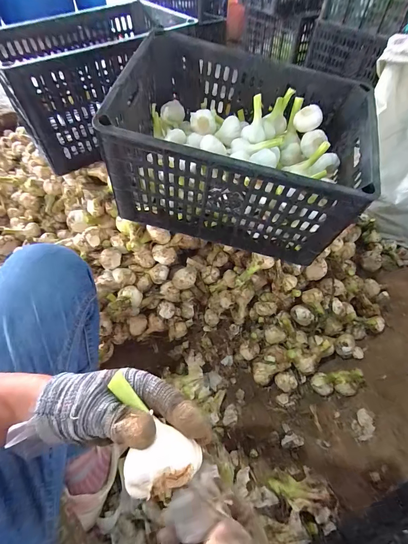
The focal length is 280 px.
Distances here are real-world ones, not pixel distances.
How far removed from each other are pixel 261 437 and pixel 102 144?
653 mm

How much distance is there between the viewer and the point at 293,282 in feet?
2.053

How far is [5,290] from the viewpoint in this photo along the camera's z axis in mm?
379

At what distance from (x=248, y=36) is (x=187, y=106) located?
1.017 metres

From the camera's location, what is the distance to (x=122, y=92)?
1.577ft

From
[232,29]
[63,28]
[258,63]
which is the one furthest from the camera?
[232,29]

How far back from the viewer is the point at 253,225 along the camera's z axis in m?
0.534

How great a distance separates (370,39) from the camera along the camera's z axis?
89.3 cm

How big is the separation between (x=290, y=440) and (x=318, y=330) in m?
0.263

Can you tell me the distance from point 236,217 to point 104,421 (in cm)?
40.6

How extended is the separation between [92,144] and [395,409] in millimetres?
957

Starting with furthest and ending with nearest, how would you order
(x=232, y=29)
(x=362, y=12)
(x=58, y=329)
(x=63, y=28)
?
(x=232, y=29), (x=362, y=12), (x=63, y=28), (x=58, y=329)

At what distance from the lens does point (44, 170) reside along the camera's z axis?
2.798 ft

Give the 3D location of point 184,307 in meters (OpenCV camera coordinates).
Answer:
(-0.052, 0.095, 0.732)

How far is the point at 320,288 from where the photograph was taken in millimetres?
667

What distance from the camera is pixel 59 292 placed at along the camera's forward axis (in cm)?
40.1

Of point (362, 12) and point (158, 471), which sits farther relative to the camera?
point (362, 12)

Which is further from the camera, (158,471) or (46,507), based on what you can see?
(46,507)

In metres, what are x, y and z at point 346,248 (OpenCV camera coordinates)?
(0.383, -0.063, 0.741)

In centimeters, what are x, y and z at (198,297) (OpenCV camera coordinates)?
(-1.4, 6.7, 72.9)

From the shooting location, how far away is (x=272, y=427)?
24.45 inches

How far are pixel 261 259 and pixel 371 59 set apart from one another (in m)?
0.861

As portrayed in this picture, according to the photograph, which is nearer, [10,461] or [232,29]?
[10,461]
